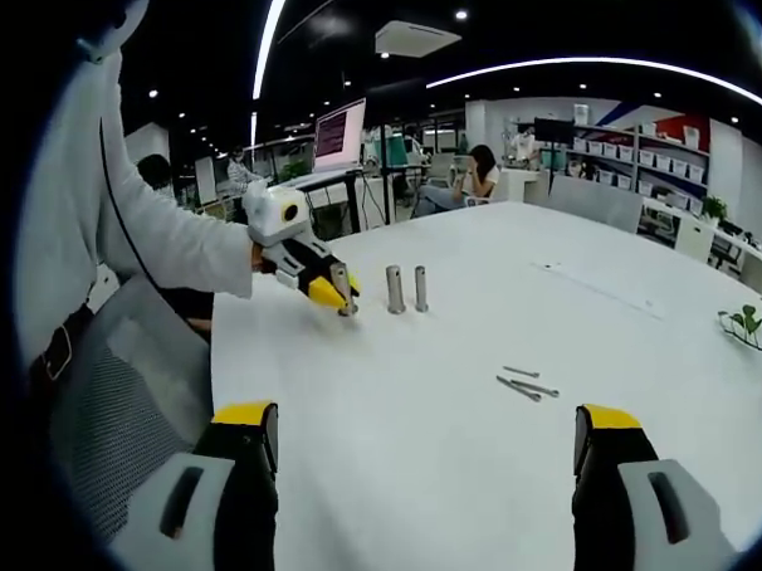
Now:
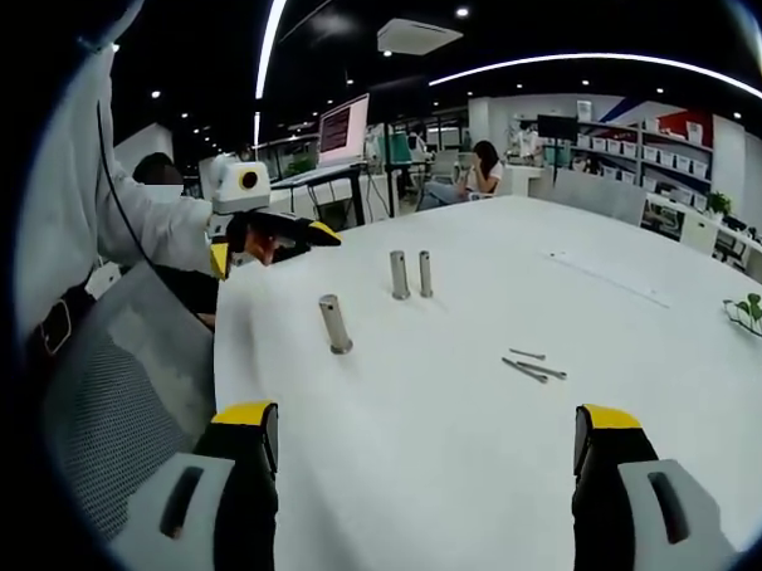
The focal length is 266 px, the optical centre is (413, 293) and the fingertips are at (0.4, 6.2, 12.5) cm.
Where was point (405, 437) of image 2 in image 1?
[402, 451]
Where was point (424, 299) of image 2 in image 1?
[419, 314]
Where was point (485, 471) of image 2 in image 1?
[480, 485]
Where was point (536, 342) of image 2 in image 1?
[530, 358]
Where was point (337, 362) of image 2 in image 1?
[335, 374]
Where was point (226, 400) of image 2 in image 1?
[226, 401]
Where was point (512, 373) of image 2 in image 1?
[506, 391]
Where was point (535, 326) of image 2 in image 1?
[529, 342]
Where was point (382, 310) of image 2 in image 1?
[379, 324]
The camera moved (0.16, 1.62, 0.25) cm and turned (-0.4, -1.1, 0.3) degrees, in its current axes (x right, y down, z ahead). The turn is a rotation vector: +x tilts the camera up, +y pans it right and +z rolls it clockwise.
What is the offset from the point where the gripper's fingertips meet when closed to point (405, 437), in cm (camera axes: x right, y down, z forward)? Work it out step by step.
Match in image 1: (402, 451)
Lens distortion: too large to triangulate
Depth ≈ 18.5 cm
Right of the camera ≈ -0.6 cm
Down from the camera ≈ 11.1 cm
Offset = (right, down, depth) - fingertips = (-0.6, 11.1, 18.5) - (0.4, 6.2, 12.5) = (-1.0, 4.9, 6.0) cm
If I closed now, would that point be between the fingertips? no
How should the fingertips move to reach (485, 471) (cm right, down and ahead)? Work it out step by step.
Match in image 1: (480, 485)
Lens distortion: too large to triangulate
Depth ≈ 15.3 cm
Right of the camera ≈ 5.2 cm
Down from the camera ≈ 12.6 cm
Offset = (right, down, depth) - fingertips = (5.2, 12.6, 15.3) - (0.4, 6.2, 12.5) = (4.8, 6.4, 2.8) cm
If I closed now, would that point be between the fingertips? no
